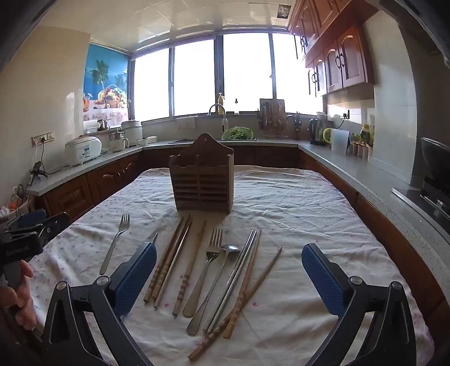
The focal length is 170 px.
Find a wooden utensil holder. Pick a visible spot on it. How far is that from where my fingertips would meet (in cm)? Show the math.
Where the fingertips would meet: at (230, 241), depth ≈ 12.9 cm
Wooden utensil holder: at (202, 172), depth ≈ 38.5 cm
Forward = object depth - fingertip depth = 38.5 - 12.9 = 25.6 cm
Right of the fingertips ≈ -6.0 cm
Down from the fingertips ≈ -8.4 cm
Straight-line distance = √(forward² + right² + down²) = √(25.6² + (-6.0)² + (-8.4)²) = 27.6 cm
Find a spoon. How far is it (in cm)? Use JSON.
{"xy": [194, 324], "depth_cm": 16.6}
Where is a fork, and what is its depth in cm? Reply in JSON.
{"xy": [124, 225], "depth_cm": 36.6}
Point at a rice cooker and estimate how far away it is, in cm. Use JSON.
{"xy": [91, 147], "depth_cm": 107.6}
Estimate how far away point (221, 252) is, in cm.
29.8
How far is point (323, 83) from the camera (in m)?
1.131
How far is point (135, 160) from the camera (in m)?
1.440
